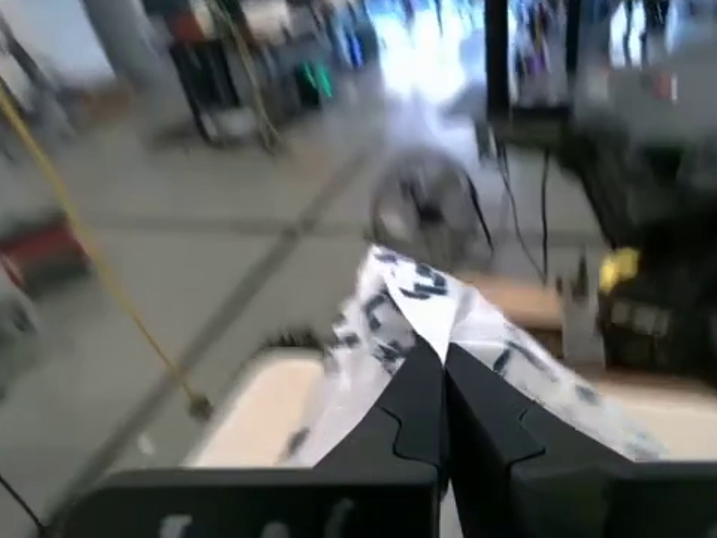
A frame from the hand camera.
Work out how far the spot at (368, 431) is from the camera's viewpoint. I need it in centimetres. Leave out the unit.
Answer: 6.7
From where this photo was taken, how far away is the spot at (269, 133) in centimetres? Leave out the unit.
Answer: 373.3
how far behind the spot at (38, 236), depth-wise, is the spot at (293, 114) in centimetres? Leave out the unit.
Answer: 139.3
